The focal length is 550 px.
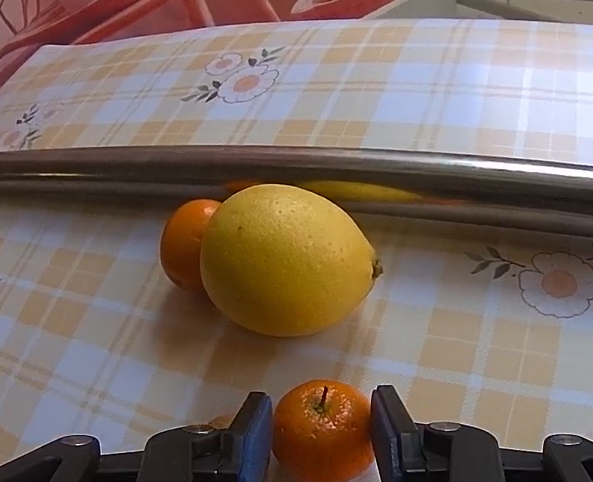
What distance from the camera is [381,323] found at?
207 mm

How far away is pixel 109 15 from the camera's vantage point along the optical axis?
0.646 m

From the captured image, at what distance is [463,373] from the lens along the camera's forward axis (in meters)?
0.185

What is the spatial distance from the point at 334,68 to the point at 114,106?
0.164 metres

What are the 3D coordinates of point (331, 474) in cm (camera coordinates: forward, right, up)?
(13.9, 0.9, -6.2)

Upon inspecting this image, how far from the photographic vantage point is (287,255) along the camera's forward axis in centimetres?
18.3

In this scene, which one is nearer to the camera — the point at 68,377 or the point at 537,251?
the point at 537,251

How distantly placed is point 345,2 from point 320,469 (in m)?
0.873

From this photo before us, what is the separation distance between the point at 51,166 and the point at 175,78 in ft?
0.374

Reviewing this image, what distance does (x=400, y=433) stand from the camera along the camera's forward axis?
0.338ft

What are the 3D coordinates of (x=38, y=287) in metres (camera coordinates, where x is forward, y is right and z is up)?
(0.282, -0.142, -0.024)

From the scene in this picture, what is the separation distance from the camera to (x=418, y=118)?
0.899 feet

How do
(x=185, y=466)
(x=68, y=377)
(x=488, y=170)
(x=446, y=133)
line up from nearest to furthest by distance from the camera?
1. (x=185, y=466)
2. (x=488, y=170)
3. (x=68, y=377)
4. (x=446, y=133)

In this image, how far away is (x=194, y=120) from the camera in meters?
0.333

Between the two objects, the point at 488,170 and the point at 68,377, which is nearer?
the point at 488,170

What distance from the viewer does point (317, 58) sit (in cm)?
33.9

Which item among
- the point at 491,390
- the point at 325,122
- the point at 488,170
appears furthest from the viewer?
the point at 325,122

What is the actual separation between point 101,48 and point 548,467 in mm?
508

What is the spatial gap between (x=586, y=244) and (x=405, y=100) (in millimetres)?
129

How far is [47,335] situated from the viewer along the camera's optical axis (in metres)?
0.257

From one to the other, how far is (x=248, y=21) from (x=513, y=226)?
679 mm

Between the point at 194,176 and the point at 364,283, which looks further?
the point at 194,176

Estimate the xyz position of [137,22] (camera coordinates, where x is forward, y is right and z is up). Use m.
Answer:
(0.671, -0.209, 0.287)
